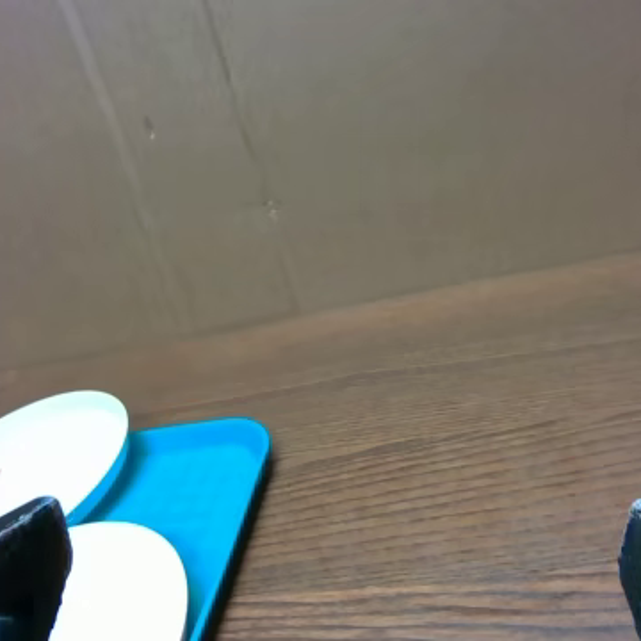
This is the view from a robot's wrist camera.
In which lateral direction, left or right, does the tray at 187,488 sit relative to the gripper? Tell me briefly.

The tray at 187,488 is positioned to the gripper's left.

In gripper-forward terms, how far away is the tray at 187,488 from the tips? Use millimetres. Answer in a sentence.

Only counting the approach direction, the tray at 187,488 is forward of the fingertip plane by 259 millimetres.

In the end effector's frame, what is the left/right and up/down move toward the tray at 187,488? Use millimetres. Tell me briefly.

You'd move 114 millimetres left and 217 millimetres down.

